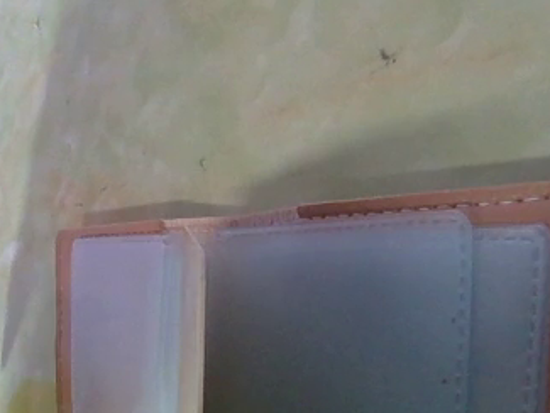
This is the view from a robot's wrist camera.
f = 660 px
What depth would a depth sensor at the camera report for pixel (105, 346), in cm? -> 16.8 cm
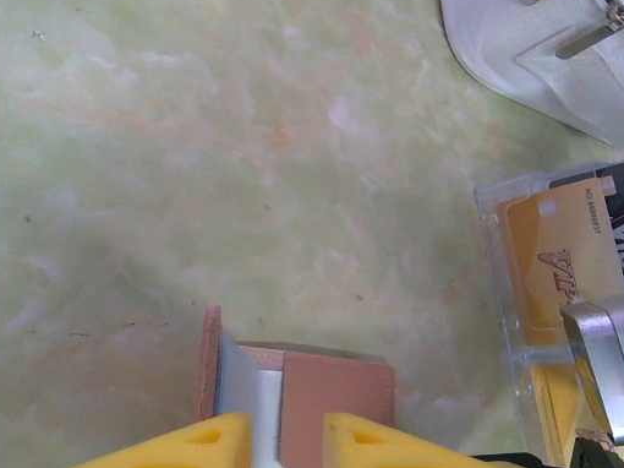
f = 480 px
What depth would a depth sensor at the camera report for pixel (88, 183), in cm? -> 16.2 cm
